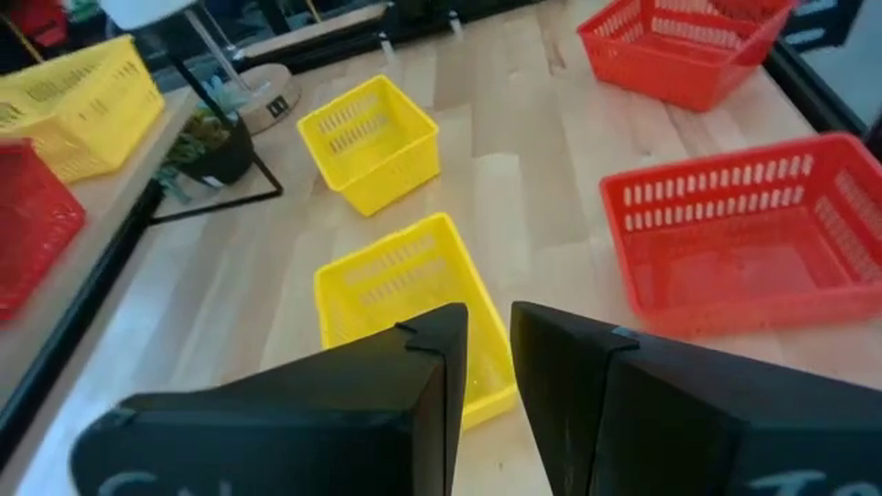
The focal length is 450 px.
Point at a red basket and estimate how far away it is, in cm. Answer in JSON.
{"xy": [746, 226], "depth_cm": 32.9}
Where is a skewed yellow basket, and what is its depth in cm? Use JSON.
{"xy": [411, 274], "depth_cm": 36.6}
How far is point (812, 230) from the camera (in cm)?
31.1
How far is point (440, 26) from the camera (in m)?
0.676
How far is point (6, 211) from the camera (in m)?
0.262
